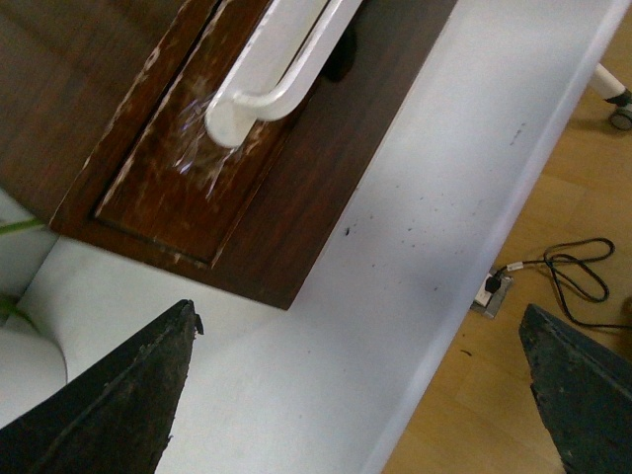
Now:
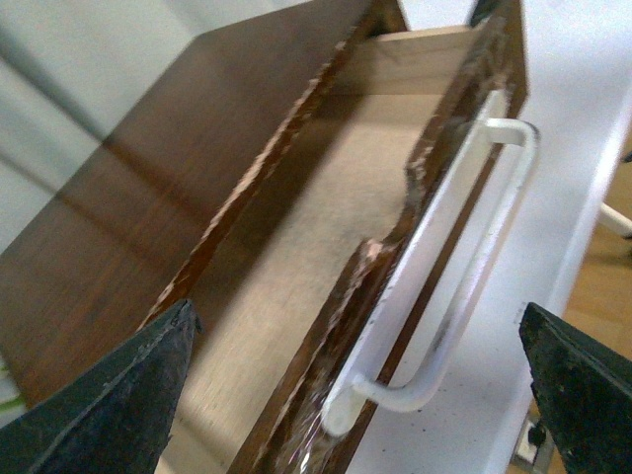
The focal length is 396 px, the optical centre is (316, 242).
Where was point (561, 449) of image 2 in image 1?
on the gripper
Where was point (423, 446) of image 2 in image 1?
[411, 256]
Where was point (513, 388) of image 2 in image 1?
[502, 202]
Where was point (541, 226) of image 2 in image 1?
[553, 44]
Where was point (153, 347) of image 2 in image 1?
on the gripper
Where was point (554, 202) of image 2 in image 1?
[572, 17]
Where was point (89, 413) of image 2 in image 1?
on the gripper
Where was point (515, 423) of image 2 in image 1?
[500, 233]
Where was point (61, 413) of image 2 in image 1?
on the gripper
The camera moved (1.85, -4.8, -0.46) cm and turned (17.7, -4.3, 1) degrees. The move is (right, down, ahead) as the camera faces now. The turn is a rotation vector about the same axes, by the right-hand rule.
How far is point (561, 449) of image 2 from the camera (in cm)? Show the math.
In image 1: it moves with the camera, so can't triangulate
Estimated depth ≈ 8.3 cm
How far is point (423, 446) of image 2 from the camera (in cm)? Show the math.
In image 1: (411, 256)
Lens distortion: small
Corrected for the turn = (411, 256) rotated by (-17.7, 4.3, -1) degrees = (452, 384)
Parallax in y = 384 - 446 = -62 px
Pixels from centre = 384 - 242 = 142 px
Depth = (focal length × move down - pixels from centre × move ahead) / parallax = (396 × (-4.8) - 142 × (-0.46)) / (-62) = (-1900.8 - (-65.32)) / (-62) = -1835.48 / (-62) = 29.6 cm
